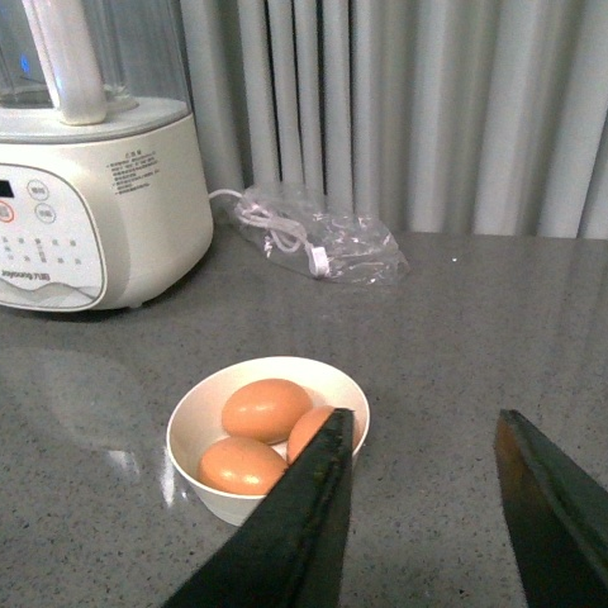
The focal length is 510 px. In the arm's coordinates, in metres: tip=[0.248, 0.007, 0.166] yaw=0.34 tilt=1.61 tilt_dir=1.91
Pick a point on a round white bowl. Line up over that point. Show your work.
Round white bowl: pixel (198, 404)
Going straight down, the gripper lands: below the picture
Offset right in the picture ~ -0.122 m
Offset up in the picture ~ 0.175 m
Picture right, in the arm's axes = (cos(yaw), sin(yaw)) = (cos(0.34), sin(0.34)) = (0.943, 0.333)
Picture up, in the arm's axes = (-sin(yaw), cos(yaw)) = (-0.333, 0.943)
Move = offset right * picture right + offset up * picture up = -0.122 * (0.943, 0.333) + 0.175 * (-0.333, 0.943) = (-0.173, 0.124) m
New position = tip + move = (0.248, 0.007) + (-0.173, 0.124) = (0.075, 0.131) m
Distance to move = sqrt((-0.173)**2 + 0.124**2) = 0.213 m
Lined up already (within 0.02 m)? 0.213 >= 0.02, so no
